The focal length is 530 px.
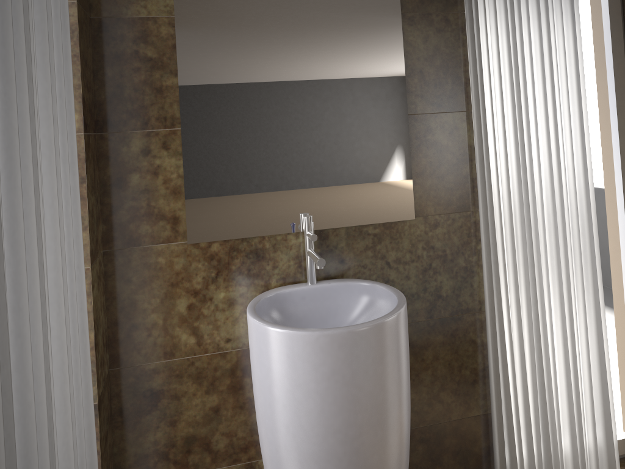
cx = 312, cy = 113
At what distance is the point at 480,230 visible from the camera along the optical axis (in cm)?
189

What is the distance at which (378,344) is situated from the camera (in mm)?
1336

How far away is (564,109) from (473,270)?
683 millimetres

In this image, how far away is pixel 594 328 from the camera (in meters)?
1.93

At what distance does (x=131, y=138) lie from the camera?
1.63 m

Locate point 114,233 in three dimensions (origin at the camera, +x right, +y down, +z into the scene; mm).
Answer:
(-605, 368, 1611)

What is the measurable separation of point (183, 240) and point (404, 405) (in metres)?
0.80

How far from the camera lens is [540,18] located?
6.36 ft

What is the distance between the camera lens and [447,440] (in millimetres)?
1829

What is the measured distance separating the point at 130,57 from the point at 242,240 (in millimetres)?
677

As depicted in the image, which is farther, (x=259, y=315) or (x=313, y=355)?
(x=259, y=315)

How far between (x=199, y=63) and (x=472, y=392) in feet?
4.85

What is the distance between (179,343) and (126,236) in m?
0.37

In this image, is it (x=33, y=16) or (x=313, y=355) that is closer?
(x=33, y=16)

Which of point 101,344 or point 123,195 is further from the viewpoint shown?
point 123,195

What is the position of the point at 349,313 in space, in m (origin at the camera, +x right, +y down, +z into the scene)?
(0.12, 0.64, 1.67)

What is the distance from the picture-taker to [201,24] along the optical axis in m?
1.69

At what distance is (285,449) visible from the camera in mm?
1343

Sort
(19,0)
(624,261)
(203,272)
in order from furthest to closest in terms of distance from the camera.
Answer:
(624,261) > (203,272) > (19,0)

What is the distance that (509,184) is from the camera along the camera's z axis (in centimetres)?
187

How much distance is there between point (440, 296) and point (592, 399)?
2.30 feet

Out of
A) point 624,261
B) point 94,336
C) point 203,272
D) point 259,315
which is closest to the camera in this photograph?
point 94,336

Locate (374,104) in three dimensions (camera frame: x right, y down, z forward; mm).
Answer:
(212, -29, 1808)
